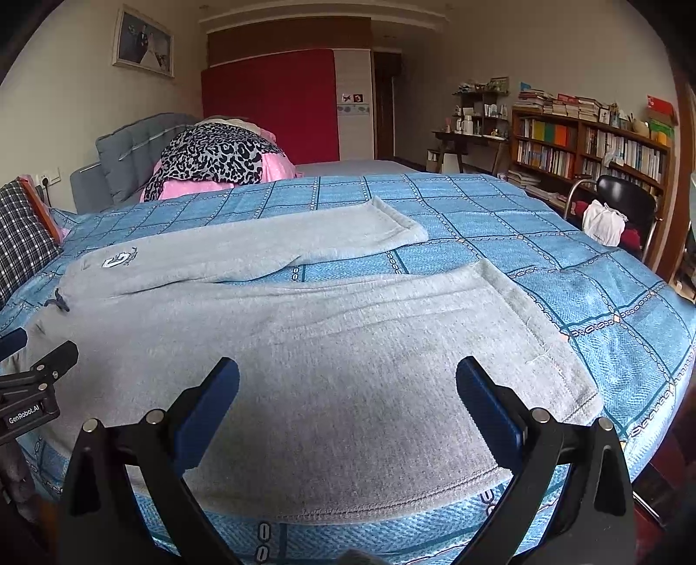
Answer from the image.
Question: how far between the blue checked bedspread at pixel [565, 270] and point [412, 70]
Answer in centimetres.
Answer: 529.7 centimetres

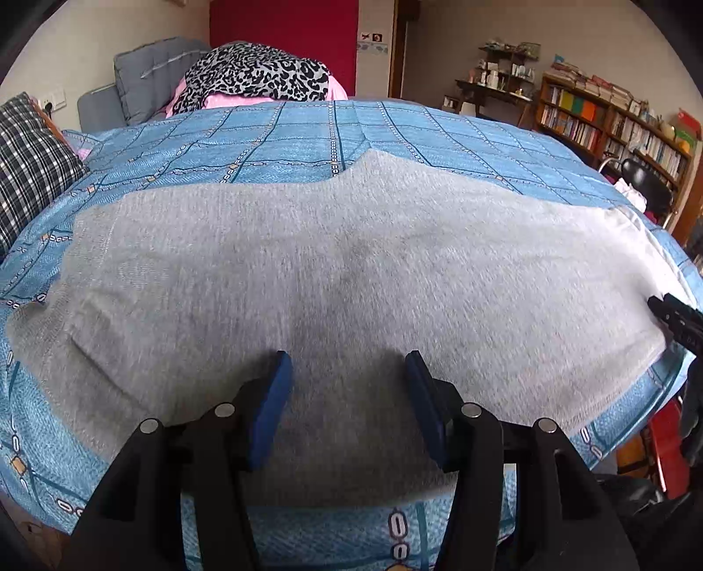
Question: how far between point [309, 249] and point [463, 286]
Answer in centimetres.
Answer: 9.8 centimetres

